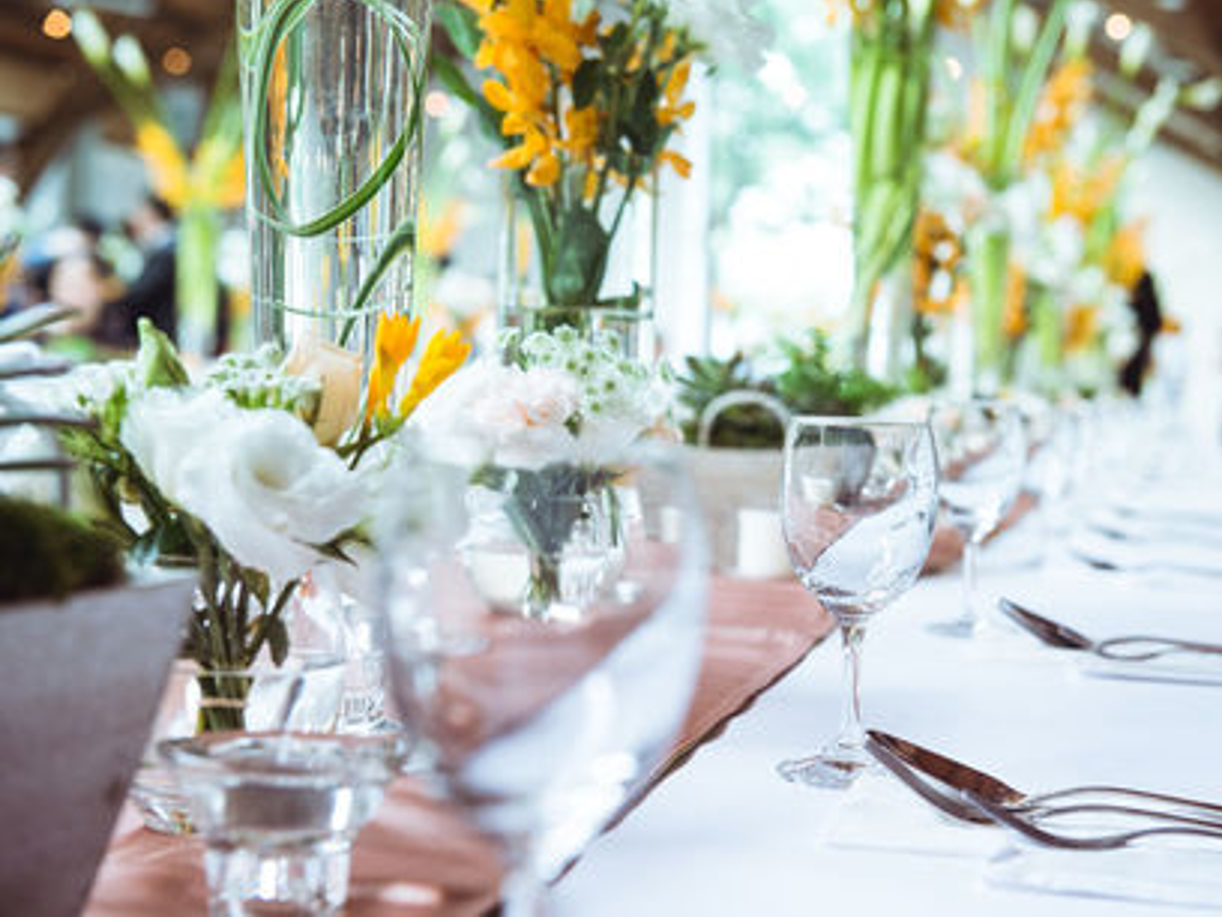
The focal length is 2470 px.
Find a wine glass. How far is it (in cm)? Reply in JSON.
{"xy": [855, 543], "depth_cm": 105.9}
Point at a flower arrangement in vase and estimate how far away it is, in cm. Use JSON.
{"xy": [247, 474], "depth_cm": 86.9}
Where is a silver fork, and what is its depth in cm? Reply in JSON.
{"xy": [1124, 837], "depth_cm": 91.7}
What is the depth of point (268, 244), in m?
1.201
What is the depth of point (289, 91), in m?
1.200
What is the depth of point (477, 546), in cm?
76.8
